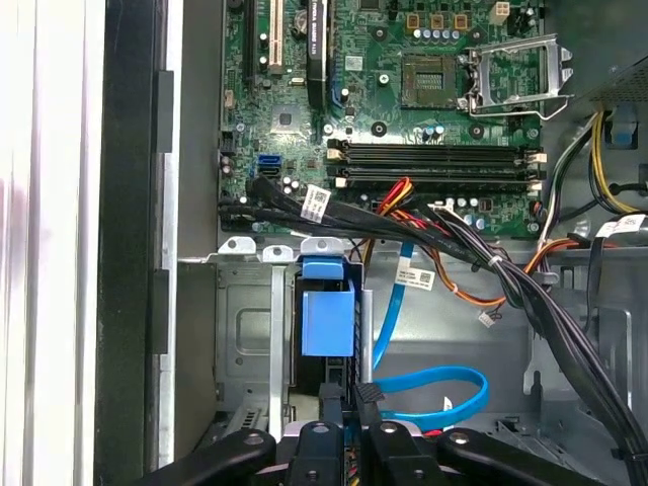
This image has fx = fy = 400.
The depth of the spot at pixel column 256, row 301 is 12.5 inches.
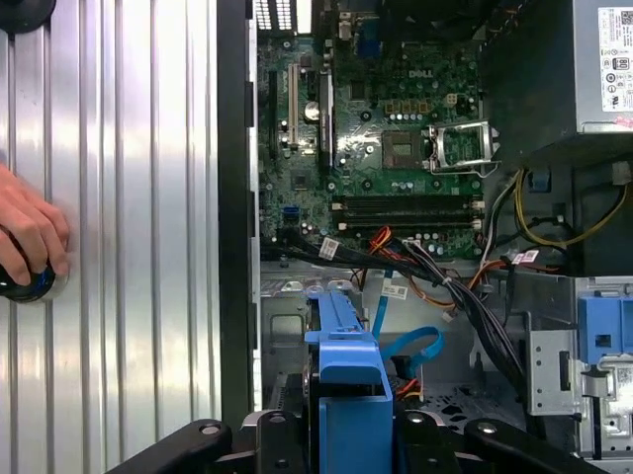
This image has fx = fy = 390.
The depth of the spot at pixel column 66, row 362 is 17.0 inches.
